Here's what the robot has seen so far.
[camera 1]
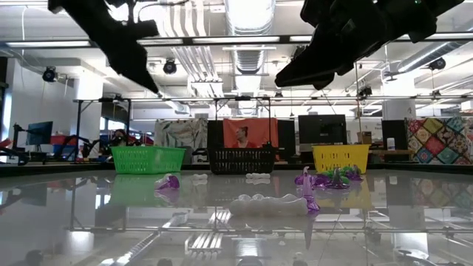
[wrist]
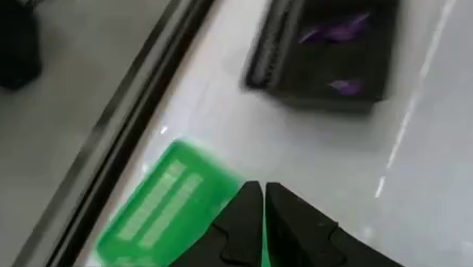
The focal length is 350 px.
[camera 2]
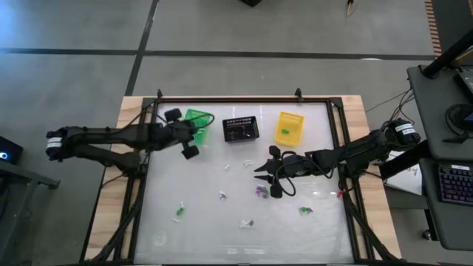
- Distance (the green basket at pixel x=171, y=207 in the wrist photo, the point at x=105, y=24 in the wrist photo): 2.0 metres.
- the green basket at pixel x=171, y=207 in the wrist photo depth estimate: 0.3 metres.
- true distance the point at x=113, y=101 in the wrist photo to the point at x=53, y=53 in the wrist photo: 0.7 metres.
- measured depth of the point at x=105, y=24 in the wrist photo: 2.0 metres.
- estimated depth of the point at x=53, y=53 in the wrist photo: 2.1 metres.
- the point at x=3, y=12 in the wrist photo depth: 2.1 metres.
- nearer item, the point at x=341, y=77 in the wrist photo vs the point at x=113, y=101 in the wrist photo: The point at x=341, y=77 in the wrist photo.
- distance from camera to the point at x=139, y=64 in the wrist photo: 1.8 metres.
